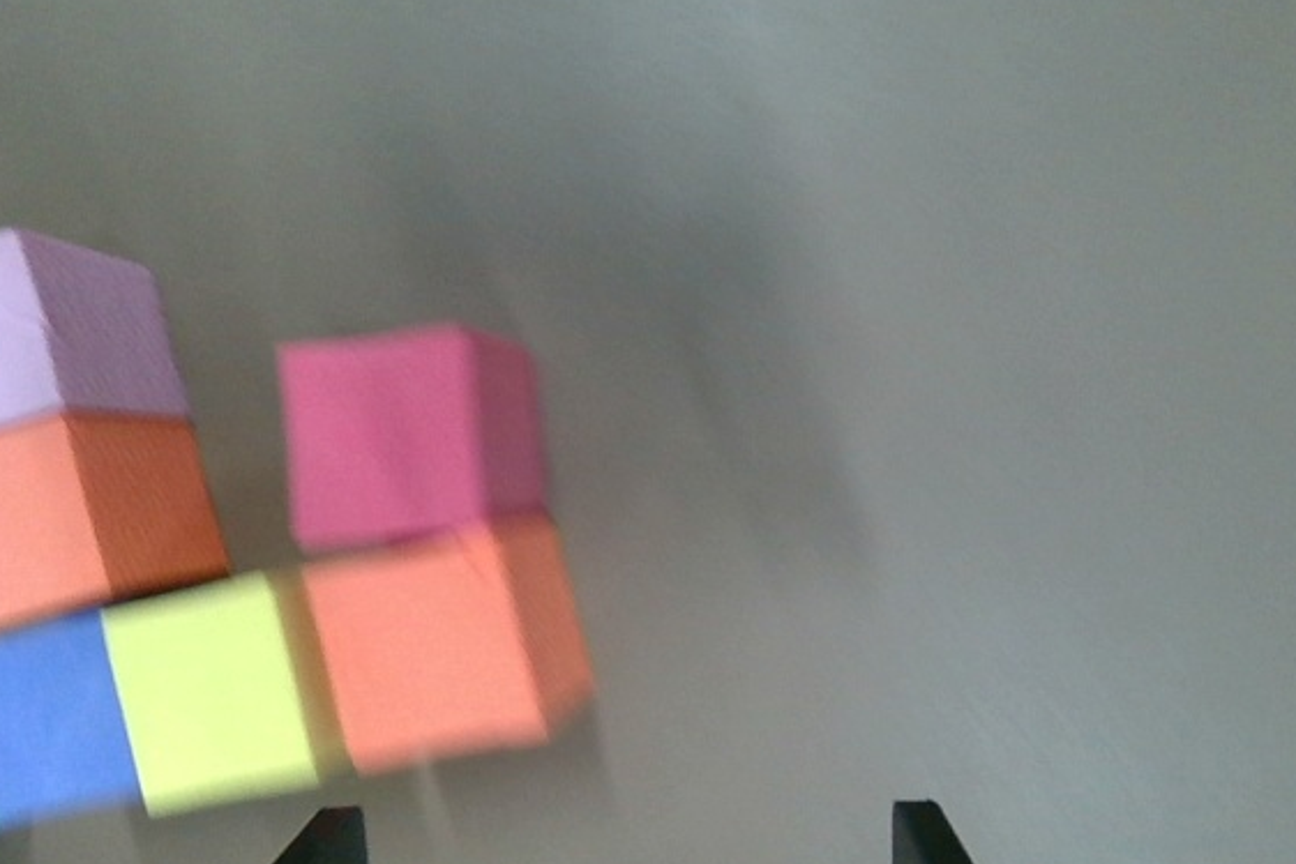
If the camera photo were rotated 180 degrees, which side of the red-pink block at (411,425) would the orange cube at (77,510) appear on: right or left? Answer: right
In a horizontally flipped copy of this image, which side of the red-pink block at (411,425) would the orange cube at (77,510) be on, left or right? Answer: right
